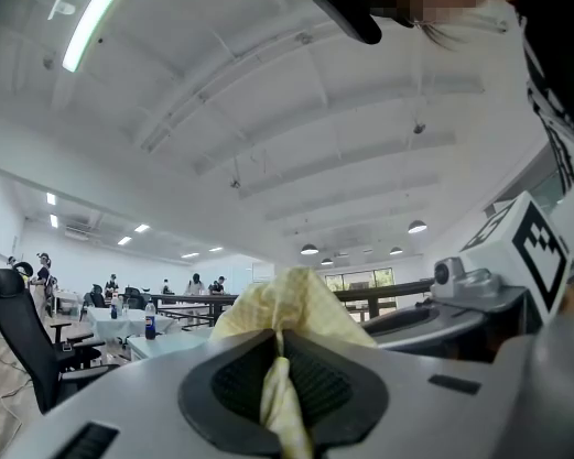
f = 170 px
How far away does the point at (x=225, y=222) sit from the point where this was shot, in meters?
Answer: 4.116
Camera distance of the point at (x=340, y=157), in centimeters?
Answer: 359.9
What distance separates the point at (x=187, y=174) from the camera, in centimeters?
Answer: 313.1
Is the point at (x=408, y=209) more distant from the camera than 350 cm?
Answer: Yes.
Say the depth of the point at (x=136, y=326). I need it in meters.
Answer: 1.029
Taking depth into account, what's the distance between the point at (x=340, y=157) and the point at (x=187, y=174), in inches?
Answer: 132.8
